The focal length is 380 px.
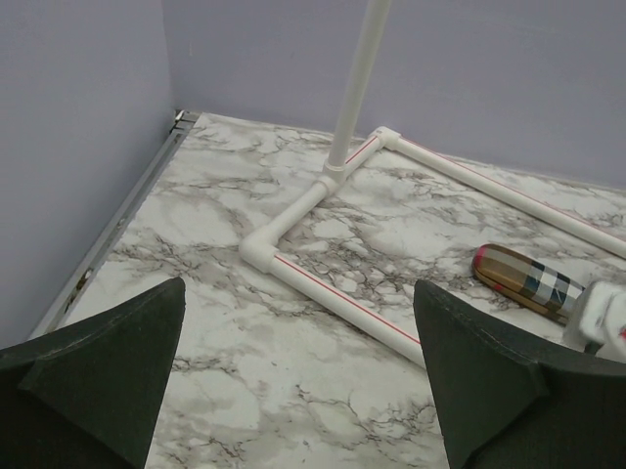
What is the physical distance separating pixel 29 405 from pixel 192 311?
0.367 meters

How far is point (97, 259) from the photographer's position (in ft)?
1.515

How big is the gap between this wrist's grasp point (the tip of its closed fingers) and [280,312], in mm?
299

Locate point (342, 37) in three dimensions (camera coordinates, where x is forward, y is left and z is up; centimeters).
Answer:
(62.5, -4.3, 33.1)

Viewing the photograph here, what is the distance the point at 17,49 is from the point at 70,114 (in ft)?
0.300

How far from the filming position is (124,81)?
53.1 cm

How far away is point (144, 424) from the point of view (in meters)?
0.112

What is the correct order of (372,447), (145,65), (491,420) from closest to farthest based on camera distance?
(491,420) → (372,447) → (145,65)

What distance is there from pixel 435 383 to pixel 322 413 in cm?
27.6

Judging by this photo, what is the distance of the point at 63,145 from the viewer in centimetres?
42.1

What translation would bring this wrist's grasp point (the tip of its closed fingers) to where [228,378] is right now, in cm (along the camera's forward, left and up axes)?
(22.7, 8.0, -11.9)

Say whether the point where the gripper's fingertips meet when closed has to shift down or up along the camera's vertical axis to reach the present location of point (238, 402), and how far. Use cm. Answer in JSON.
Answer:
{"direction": "down", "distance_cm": 13.6}

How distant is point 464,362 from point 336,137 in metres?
0.471

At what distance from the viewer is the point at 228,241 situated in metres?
0.500

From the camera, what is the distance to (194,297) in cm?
43.4

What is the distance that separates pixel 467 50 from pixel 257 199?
41.9 cm

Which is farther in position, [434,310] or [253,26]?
[253,26]

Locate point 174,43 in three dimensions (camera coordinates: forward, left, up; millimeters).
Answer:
(648, 242, 334)

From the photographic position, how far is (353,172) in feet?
2.140

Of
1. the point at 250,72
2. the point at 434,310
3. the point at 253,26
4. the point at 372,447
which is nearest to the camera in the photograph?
the point at 434,310

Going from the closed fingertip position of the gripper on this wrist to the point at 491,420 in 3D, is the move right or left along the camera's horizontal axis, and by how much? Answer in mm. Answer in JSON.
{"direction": "right", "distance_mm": 45}

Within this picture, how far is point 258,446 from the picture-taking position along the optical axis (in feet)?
1.112

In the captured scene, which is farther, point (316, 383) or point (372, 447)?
point (316, 383)

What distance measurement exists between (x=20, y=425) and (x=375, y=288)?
1.435 feet

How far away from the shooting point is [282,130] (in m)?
0.711

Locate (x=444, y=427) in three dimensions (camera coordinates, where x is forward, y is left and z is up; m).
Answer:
(0.114, -0.039, -0.057)

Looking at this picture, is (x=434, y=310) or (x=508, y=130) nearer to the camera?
(x=434, y=310)
